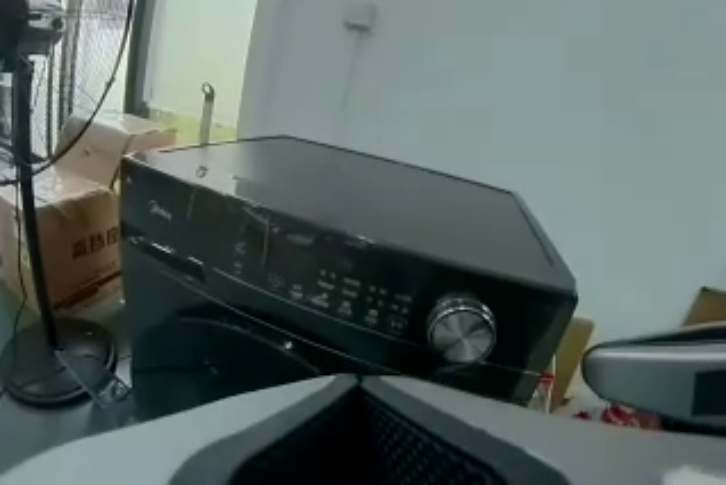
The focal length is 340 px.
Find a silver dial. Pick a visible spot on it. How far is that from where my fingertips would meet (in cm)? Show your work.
Where the fingertips would meet: at (373, 371), depth ≈ 11.0 cm
Silver dial: at (460, 326), depth ≈ 30.6 cm
Ahead = object depth − fingertip depth = 30.6 − 11.0 = 19.6 cm
Right of the fingertips ≈ 9.6 cm
Down from the fingertips ≈ 5.4 cm
Distance = √(ahead² + right² + down²) = √(19.6² + 9.6² + 5.4²) = 22.5 cm
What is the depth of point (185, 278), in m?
0.425
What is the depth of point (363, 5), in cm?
98.5
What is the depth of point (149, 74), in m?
1.704
